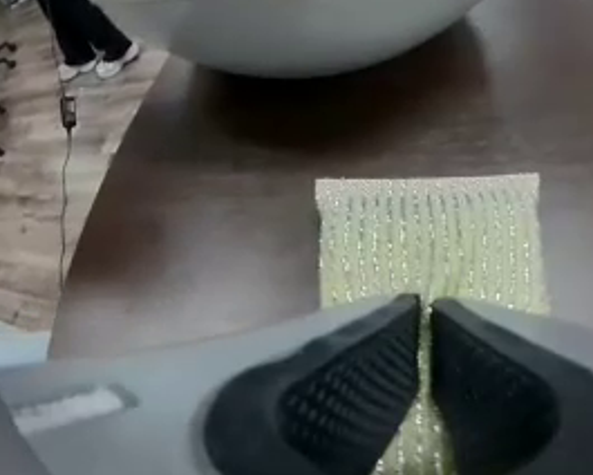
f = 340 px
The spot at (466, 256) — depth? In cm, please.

Somewhere near 12.0 cm.

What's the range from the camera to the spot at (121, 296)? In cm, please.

That's 17.3 cm.

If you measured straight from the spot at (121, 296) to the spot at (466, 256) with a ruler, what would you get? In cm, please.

It comes to 15.7 cm.

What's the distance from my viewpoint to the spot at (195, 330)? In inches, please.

I'd say 6.1 in.

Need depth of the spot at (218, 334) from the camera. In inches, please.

Its depth is about 6.0 in.

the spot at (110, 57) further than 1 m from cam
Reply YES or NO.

YES

